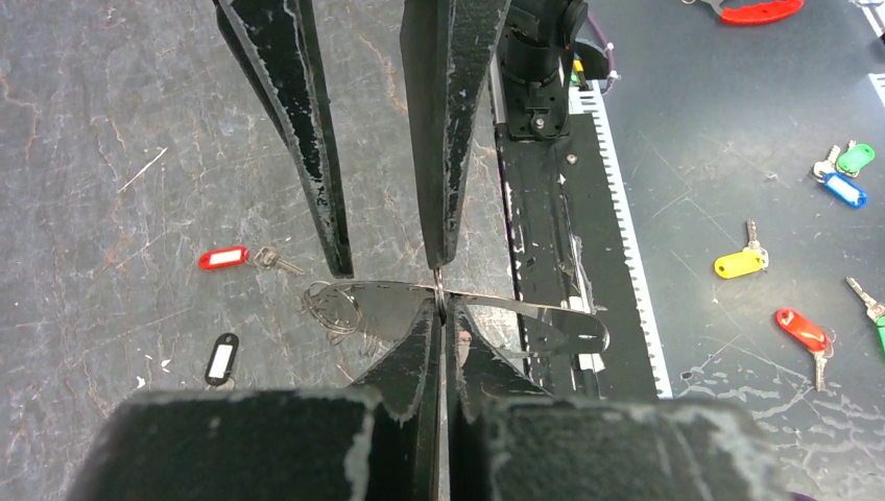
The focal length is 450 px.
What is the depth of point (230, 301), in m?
0.436
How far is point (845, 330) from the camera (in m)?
0.430
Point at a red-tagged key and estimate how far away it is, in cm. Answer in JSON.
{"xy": [232, 256], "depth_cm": 44.7}
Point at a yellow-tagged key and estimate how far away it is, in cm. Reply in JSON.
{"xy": [742, 263], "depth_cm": 44.8}
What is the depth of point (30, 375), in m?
0.407
